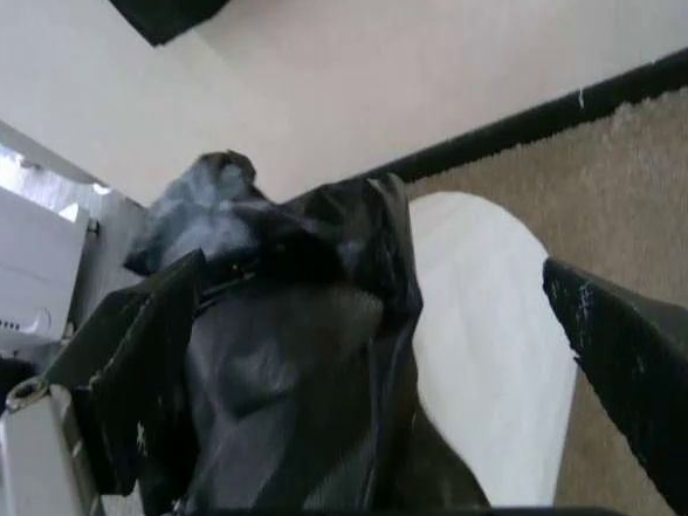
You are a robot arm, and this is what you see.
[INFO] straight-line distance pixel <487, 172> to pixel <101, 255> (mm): 1205
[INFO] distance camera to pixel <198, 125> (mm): 550
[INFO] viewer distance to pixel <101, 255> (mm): 1218
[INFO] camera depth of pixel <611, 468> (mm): 443
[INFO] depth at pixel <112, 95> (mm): 507
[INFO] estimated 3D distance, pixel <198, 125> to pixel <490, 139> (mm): 441
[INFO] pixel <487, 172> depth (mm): 607
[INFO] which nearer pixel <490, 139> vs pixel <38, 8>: pixel <38, 8>
